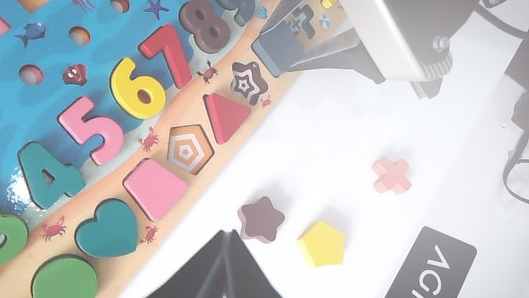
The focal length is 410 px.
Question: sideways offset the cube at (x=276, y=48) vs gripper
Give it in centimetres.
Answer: Should be 1.8 cm right.

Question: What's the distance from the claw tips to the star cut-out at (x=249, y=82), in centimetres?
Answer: The star cut-out at (x=249, y=82) is 20.9 cm away.

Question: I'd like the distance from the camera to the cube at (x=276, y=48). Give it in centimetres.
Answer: Maybe 32.3 cm.

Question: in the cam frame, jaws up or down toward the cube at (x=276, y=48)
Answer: Up in the wrist-cam view.

